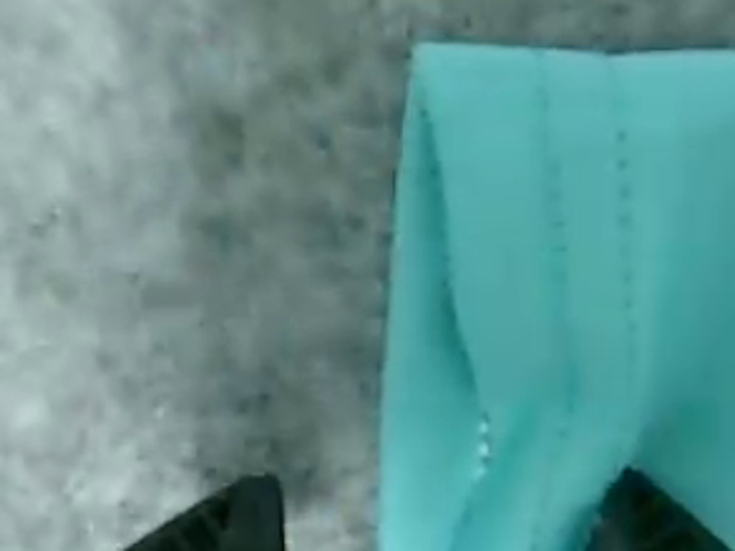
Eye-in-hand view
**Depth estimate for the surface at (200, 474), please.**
Approximately 0.126 m.

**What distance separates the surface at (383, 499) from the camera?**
Somewhere near 0.122 m.

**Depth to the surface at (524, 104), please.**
It's roughly 0.112 m from the lens.

